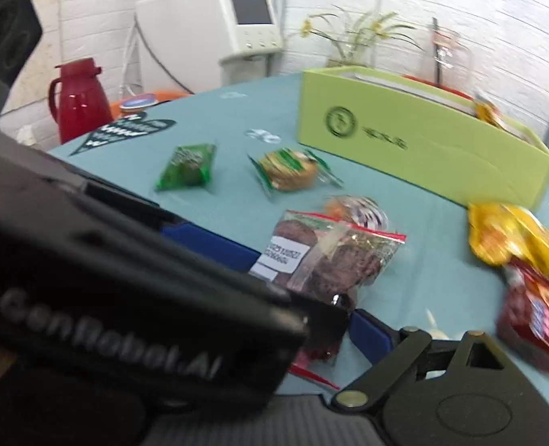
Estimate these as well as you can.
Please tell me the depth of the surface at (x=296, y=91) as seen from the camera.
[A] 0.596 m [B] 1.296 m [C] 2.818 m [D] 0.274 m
A
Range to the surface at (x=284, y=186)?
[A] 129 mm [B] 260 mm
B
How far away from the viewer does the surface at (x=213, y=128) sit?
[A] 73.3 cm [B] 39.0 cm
B
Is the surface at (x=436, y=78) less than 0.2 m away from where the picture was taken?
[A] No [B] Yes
A
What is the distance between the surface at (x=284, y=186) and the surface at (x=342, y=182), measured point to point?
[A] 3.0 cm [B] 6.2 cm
B
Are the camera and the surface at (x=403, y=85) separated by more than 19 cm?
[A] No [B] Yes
B
